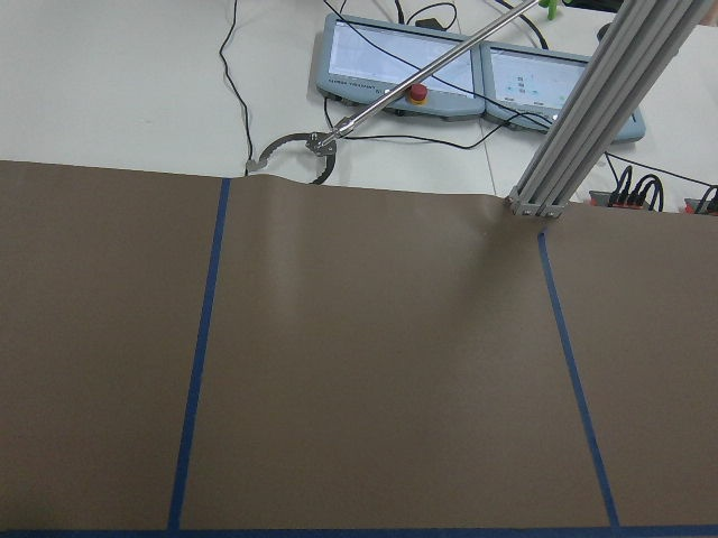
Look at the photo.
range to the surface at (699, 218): 72.8 cm
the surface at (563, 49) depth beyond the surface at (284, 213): 46.5 cm
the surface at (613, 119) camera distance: 53.9 cm
